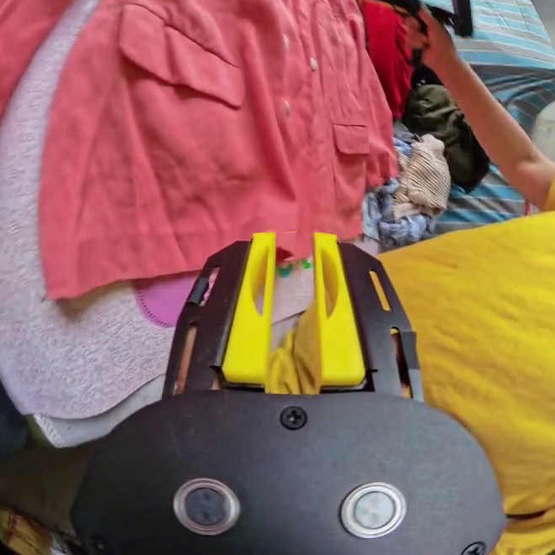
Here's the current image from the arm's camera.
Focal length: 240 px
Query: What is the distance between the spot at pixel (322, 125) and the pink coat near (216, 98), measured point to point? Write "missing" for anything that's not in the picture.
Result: 21.9 cm
